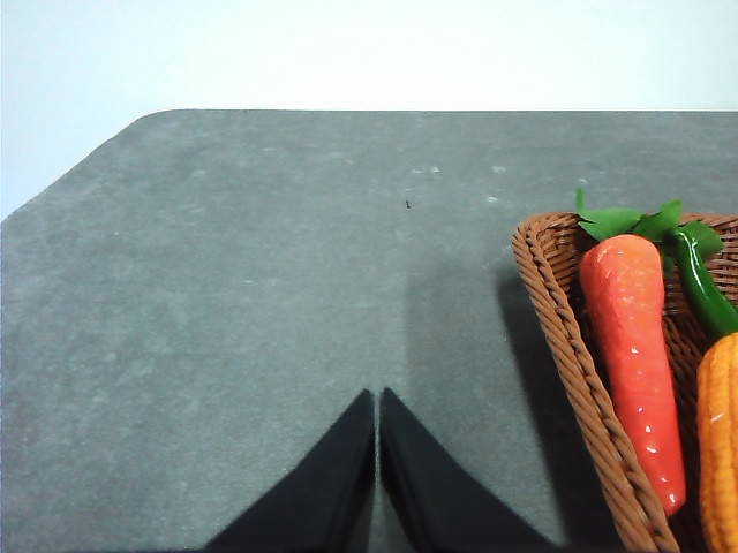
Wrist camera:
Which sits in front relative to the camera, the point at (221, 379) or the point at (556, 191)? Tell me briefly. The point at (221, 379), it seems.
Am I right that the point at (100, 463) is closer to the camera than the point at (483, 516), or not? no
the depth at the point at (663, 45)? Tell me briefly. About 674 millimetres from the camera.
What's the distance to the point at (324, 247) from the camera position? Tell me briefly. Close to 415 millimetres.
What is the depth value of the point at (586, 368)? Tell me briefly. Somewhere near 207 millimetres.
how far apart the point at (586, 368) and the point at (663, 45)
Answer in a sentence. My estimate is 636 millimetres.
